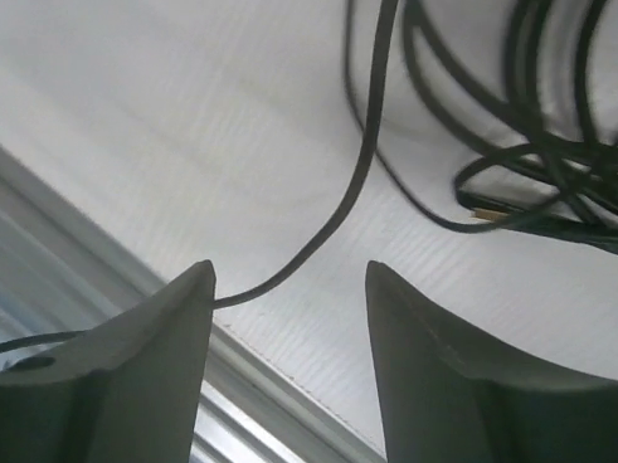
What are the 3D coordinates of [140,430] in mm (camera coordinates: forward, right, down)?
(83, -28, 34)

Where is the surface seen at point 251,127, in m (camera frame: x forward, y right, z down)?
(0.226, -0.026, -0.049)

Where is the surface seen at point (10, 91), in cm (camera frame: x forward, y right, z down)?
(25.8, -16.2, -7.6)

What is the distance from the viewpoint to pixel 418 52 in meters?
0.20

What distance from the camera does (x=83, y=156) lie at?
259 mm

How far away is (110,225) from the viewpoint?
10.61 inches

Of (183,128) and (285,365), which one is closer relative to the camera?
(183,128)

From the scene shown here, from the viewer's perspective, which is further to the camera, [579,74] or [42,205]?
[42,205]

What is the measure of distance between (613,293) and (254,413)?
19.3cm

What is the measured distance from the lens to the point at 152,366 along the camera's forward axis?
8.9 cm

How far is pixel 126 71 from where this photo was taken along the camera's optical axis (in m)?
0.23

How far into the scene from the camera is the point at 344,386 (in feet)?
0.86

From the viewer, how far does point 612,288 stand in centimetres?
20.7

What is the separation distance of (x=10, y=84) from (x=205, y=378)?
0.640 feet

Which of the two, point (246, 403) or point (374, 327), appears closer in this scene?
point (374, 327)

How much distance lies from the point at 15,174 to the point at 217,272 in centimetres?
13.4

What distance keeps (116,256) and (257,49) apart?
0.14 meters

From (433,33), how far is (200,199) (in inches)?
5.20

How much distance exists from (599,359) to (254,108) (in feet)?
0.62

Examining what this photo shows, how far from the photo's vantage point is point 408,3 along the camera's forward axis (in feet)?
0.61

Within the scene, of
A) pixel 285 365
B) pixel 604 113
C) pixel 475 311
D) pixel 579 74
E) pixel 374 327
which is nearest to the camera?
pixel 374 327

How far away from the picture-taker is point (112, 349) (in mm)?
83

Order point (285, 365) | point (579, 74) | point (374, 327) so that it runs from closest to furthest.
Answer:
1. point (374, 327)
2. point (579, 74)
3. point (285, 365)
